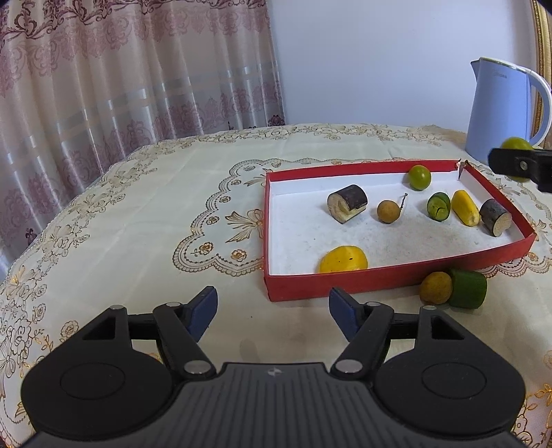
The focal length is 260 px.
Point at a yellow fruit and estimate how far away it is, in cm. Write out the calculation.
Position in the image: (342, 258)
Endpoints: (320, 260), (365, 256)
Apparent size = sqrt((365 - 320)^2 + (260 - 256)^2) = 45 px
Physical size ≈ 4.1 cm
Distance from the camera = focal length * physical size / apparent size = 260 * 4.1 / 45 = 23.7 cm
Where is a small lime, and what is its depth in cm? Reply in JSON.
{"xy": [418, 174], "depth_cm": 31.5}
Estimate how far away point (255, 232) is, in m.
0.304
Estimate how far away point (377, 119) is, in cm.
112.3
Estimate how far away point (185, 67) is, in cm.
81.0
